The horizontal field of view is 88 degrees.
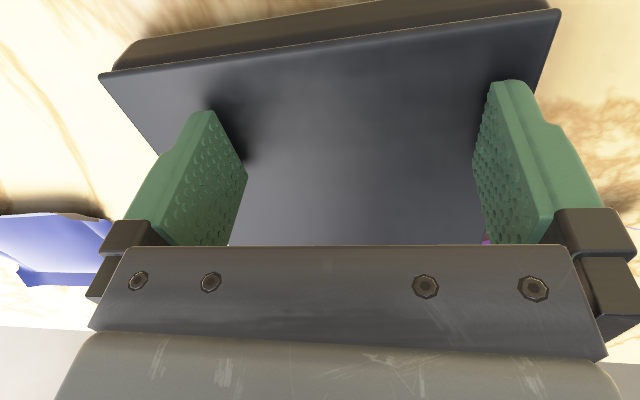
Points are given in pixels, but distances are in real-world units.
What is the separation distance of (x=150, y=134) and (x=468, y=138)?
133 mm

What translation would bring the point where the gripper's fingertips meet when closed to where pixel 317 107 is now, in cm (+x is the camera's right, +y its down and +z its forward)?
(-1.1, -1.1, -0.4)

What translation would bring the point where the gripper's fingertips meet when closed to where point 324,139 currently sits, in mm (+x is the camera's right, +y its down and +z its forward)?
(-9, -1, 8)

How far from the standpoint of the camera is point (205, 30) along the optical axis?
0.131m

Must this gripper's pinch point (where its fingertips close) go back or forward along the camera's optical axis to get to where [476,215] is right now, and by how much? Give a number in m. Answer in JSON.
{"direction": "forward", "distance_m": 0.038}

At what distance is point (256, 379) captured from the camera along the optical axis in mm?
56

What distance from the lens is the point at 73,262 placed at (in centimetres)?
31.4

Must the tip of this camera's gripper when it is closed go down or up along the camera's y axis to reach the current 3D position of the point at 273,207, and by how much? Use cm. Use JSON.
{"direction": "down", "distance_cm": 2.8}

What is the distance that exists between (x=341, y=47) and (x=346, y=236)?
0.114 m

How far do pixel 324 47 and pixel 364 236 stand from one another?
0.373 ft

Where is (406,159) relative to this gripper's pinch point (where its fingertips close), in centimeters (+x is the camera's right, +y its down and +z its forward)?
(2.6, 0.7, 1.2)

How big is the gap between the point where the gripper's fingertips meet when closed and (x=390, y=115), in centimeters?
1.8

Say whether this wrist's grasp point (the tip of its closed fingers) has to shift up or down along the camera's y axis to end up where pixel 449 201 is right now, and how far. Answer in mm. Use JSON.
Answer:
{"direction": "down", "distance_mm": 25}

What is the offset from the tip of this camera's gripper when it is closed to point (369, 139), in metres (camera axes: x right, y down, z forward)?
(0.010, 0.000, 0.006)

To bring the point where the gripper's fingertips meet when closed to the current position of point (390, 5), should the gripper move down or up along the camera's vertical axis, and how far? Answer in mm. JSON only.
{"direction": "up", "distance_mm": 42}

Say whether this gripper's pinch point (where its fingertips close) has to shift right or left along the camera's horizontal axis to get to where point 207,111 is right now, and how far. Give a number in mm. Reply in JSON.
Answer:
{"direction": "left", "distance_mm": 52}

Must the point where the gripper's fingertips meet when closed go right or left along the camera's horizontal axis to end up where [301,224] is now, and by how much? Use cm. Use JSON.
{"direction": "left", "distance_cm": 2.1}

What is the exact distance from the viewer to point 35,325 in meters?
0.621

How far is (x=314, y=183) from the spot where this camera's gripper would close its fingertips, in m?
0.037

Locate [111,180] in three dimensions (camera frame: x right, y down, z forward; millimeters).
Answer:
(-145, -14, 232)
